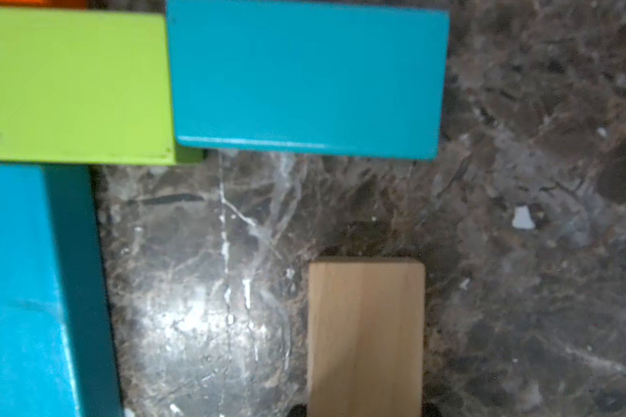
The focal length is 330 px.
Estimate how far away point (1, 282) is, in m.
0.082
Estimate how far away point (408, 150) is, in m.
0.076
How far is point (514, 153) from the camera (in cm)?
9.1
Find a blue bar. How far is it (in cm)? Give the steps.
Location: (313, 77)
Edge pixels: (171, 70), (443, 85)
Apparent size = √((443 − 171)² + (85 − 70)²) = 272 px
True size ≈ 6.0 cm
Distance from the camera = focal length × true size / apparent size = 330 × 6.0 / 272 = 7.3 cm
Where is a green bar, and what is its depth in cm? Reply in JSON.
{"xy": [22, 83], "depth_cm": 7.2}
